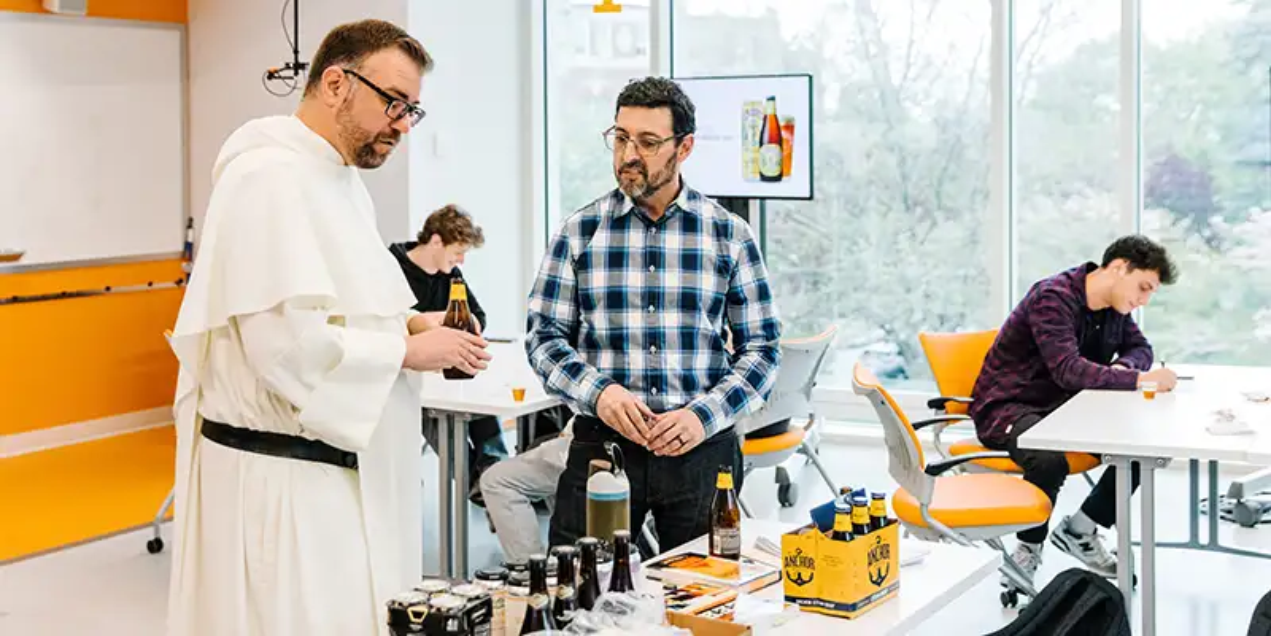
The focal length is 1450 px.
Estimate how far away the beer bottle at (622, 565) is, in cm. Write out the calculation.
Edges: (621, 529), (620, 593)
True size ~ 11.0 cm
Size in pixels = sqrt((621 - 620)**2 + (593 - 529)**2) = 64 px
Depth = focal length * true size / size in pixels = 1450 * 11.0 / 64 = 249.2 cm
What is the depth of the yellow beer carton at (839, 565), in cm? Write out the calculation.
Edges: (780, 570), (899, 570)
True size ~ 21.1 cm
Size in pixels = 899 - 780 = 119 px
Depth = focal length * true size / size in pixels = 1450 * 21.1 / 119 = 257.1 cm
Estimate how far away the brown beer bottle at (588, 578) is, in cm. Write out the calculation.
Edges: (588, 537), (588, 610)
True size ~ 12.3 cm
Size in pixels = 610 - 537 = 73 px
Depth = focal length * true size / size in pixels = 1450 * 12.3 / 73 = 244.3 cm
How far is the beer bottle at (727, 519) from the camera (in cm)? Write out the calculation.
Edges: (725, 466), (725, 558)
True size ~ 18.4 cm
Size in pixels = 558 - 466 = 92 px
Depth = focal length * true size / size in pixels = 1450 * 18.4 / 92 = 290.0 cm
